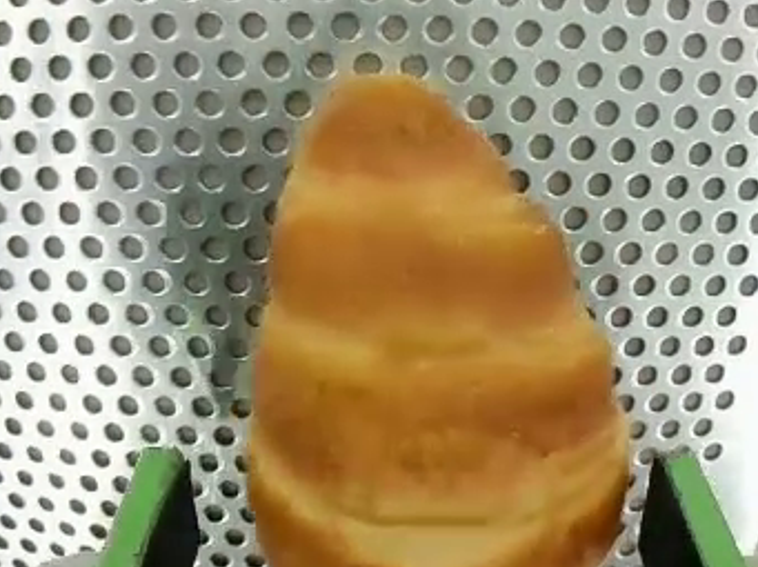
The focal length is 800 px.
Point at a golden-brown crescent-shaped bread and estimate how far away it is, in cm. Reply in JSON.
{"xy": [439, 443], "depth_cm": 11.4}
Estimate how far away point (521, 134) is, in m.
0.146
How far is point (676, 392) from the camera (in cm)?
16.7
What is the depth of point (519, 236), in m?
0.119
